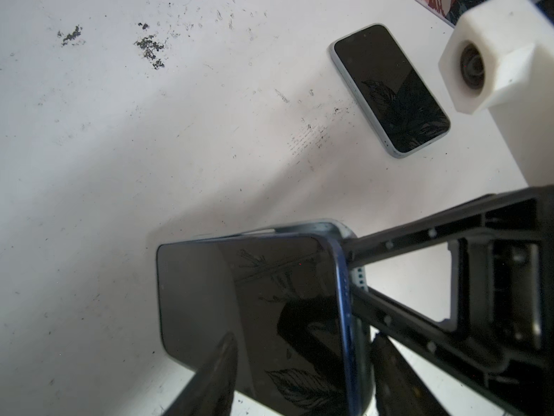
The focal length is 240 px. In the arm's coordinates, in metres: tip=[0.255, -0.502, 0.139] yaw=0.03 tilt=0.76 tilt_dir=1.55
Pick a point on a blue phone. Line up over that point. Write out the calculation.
Blue phone: pixel (260, 286)
Where the gripper would land: (300, 346)
Error right in the picture ~ -0.018 m
Error up in the picture ~ 0.022 m
Picture right, in the arm's axes = (cos(yaw), sin(yaw)) = (cos(0.03), sin(0.03)) = (1.000, 0.030)
Picture up, in the arm's axes = (-sin(yaw), cos(yaw)) = (-0.030, 1.000)
Move = error right * picture right + error up * picture up = -0.018 * (1.000, 0.030) + 0.022 * (-0.030, 1.000) = (-0.019, 0.021) m
New position = tip + move = (0.255, -0.502) + (-0.019, 0.021) = (0.236, -0.481) m
Length of the move = sqrt((-0.019)**2 + 0.021**2) = 0.028 m
Lined up before moving (within 0.02 m)? 0.028 >= 0.02, so no
